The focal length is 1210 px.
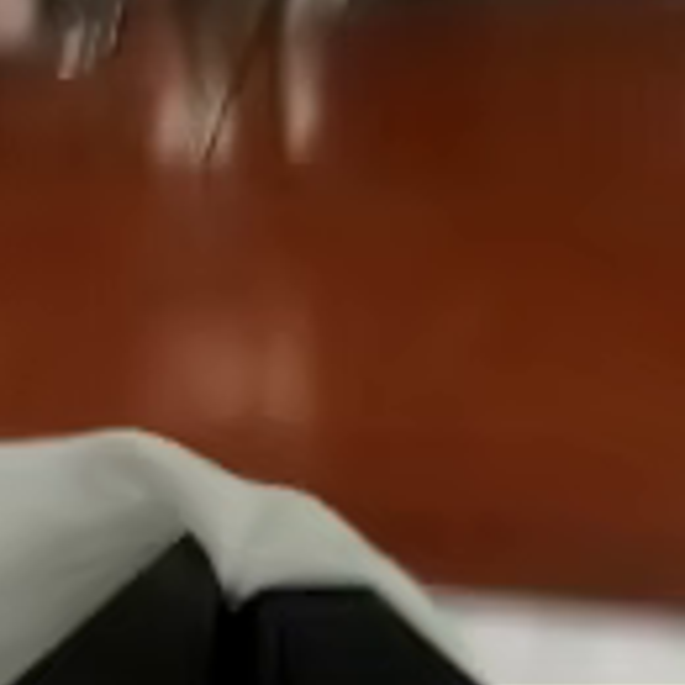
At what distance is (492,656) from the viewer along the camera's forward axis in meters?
0.74

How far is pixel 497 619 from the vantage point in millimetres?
758

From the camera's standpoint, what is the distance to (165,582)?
6.52 inches

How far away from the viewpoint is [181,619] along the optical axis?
152 mm

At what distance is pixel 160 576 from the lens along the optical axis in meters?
0.16
